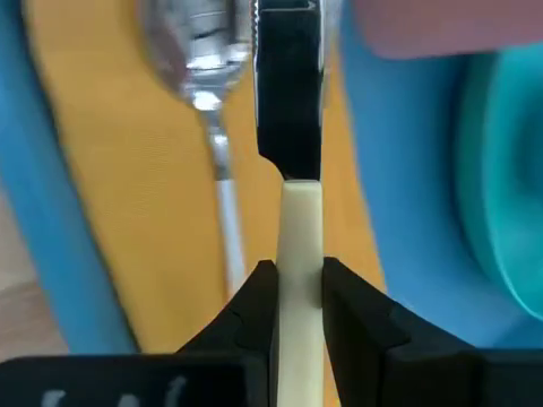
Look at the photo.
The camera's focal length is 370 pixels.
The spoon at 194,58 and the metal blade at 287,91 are 61 millimeters apart.
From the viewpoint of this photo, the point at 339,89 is 181 millimeters away.
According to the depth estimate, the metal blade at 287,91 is 89 millimeters from the camera.
